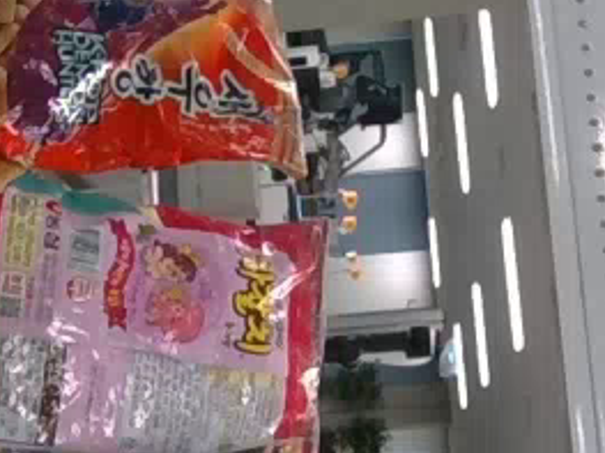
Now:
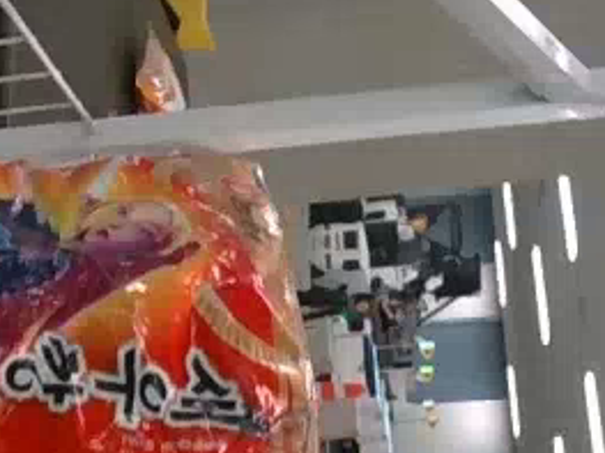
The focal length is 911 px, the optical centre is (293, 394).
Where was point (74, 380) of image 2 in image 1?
[155, 85]
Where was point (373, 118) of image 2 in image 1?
out of view
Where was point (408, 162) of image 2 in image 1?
out of view
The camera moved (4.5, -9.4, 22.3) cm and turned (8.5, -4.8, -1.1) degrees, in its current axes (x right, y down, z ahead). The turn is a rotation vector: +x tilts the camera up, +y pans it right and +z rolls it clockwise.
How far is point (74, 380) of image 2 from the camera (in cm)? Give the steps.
Same point in image 1: (155, 85)
Lens distortion: small
With the camera's turn undone = (155, 85) rotated by (-8.5, 4.8, 1.1) degrees = (241, 230)
Shift in x = 241 − 74 = 167 px
Pixels from centre = 241 − 293 = -52 px
Depth = (focal length × move right − pixels from centre × move ahead) / shift = (911 × 4.5 − (-52) × 22.3) / 167 = (4099.5 − (-1159.6)) / 167 = 5259.1 / 167 = 31.5 cm
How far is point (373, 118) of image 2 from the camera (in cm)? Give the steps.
Same point in image 1: out of view, so can't triangulate
Estimated depth ≈ 37.8 cm
